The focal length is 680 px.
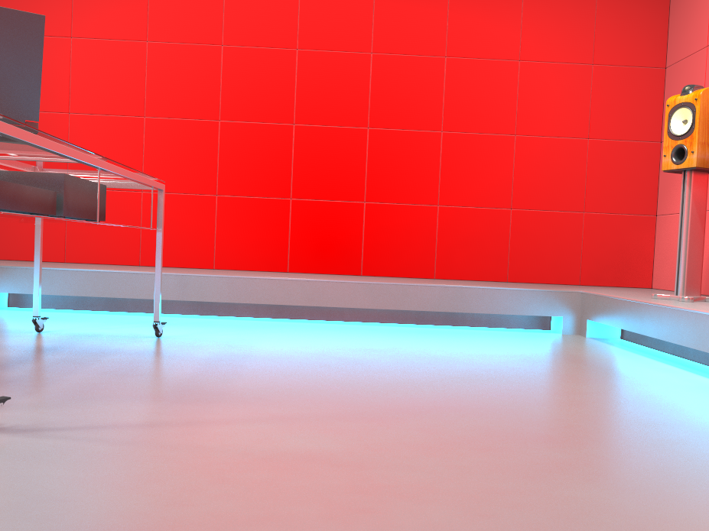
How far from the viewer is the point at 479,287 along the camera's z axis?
3.84 metres

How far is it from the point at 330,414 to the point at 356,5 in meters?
3.52

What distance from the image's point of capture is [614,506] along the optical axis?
1.19 metres

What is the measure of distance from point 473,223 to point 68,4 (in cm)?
307

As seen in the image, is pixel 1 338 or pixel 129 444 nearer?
pixel 129 444

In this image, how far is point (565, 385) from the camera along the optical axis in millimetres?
2318

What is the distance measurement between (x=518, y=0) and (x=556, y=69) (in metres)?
0.52

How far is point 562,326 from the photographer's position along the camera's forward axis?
3.86m

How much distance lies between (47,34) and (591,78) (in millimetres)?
3650

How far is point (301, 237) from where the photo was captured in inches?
181

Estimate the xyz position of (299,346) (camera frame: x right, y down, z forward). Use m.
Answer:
(-0.24, 0.35, 2.92)

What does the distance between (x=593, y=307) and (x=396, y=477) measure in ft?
8.85

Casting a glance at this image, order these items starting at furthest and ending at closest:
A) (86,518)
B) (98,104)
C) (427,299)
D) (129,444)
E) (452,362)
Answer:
(98,104) > (427,299) > (452,362) > (129,444) > (86,518)

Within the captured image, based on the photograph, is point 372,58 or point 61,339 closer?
point 61,339

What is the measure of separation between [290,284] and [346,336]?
614 mm

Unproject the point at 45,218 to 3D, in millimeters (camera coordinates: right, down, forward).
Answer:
(-798, -122, 1737)

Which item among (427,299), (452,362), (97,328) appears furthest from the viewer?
(427,299)

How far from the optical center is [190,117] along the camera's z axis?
453cm

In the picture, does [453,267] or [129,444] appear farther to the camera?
[453,267]

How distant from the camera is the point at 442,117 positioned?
4.61 meters

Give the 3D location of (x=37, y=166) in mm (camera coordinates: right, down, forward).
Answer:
(-1170, -367, 2487)

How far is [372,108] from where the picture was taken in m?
4.58

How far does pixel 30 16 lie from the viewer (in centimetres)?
165
